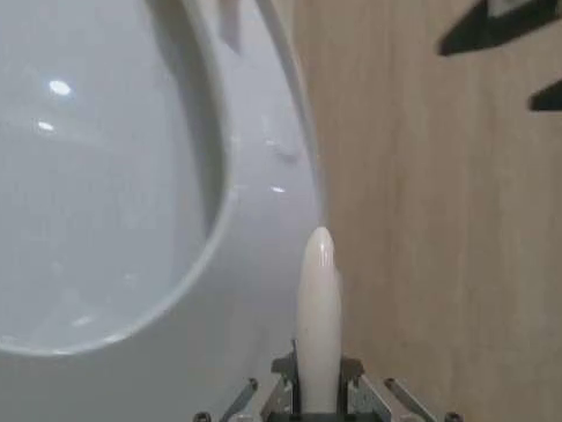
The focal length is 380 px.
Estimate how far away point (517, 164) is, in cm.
50.6
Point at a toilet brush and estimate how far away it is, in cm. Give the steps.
Location: (320, 317)
Edges: (297, 320), (341, 320)
Span in pixels = 341 - 297 = 44 px
Real span: about 2.0 cm
Distance = focal length * real span / span in pixels = 380 * 2.0 / 44 = 17.3 cm
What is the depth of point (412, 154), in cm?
63.2
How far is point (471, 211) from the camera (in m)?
0.546
